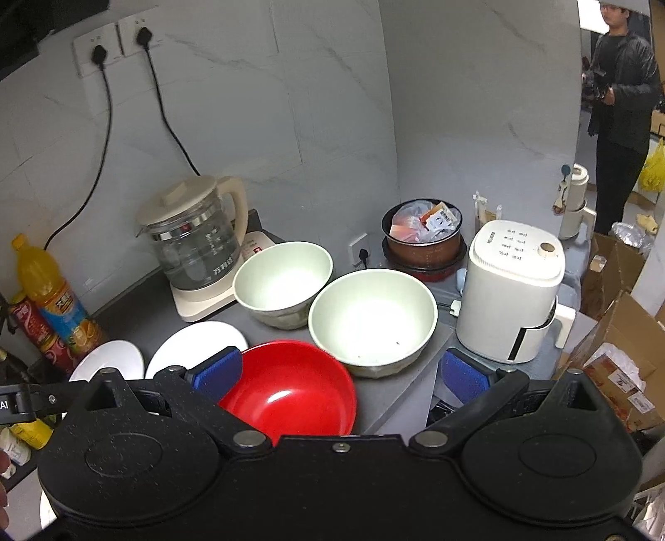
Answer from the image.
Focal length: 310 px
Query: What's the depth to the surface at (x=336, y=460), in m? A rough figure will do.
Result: The depth is 0.05 m.
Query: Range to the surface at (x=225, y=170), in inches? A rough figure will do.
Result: About 23 in from the camera.
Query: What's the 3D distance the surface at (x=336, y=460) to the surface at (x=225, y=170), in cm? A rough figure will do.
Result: 64 cm or so.
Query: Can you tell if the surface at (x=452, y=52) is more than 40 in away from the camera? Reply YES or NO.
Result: NO.
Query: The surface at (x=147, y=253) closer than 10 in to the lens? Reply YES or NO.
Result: NO.
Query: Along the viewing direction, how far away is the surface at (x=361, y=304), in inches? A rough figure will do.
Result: Approximately 16 in.
